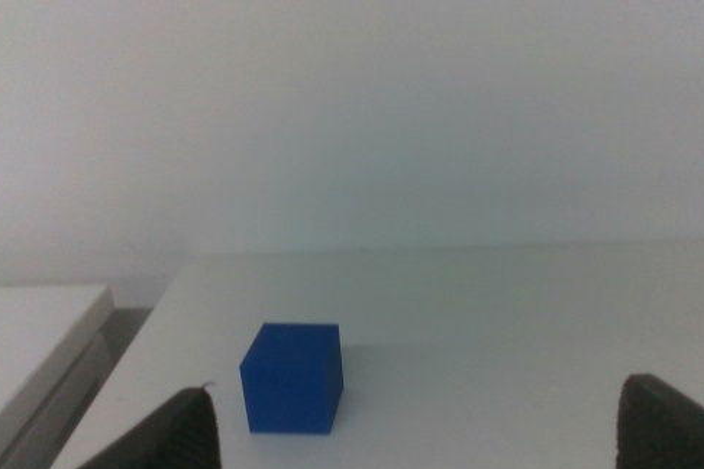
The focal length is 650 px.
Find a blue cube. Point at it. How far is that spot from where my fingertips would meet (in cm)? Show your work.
Where the fingertips would meet: at (424, 421), depth ≈ 11.9 cm
Blue cube: at (290, 378), depth ≈ 38.7 cm
Ahead = object depth − fingertip depth = 38.7 − 11.9 = 26.8 cm
Right of the fingertips ≈ -7.1 cm
Down from the fingertips ≈ 3.9 cm
Straight-line distance = √(ahead² + right² + down²) = √(26.8² + (-7.1)² + 3.9²) = 28.0 cm
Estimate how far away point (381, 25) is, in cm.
55.2
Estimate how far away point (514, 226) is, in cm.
63.4
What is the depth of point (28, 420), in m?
0.47
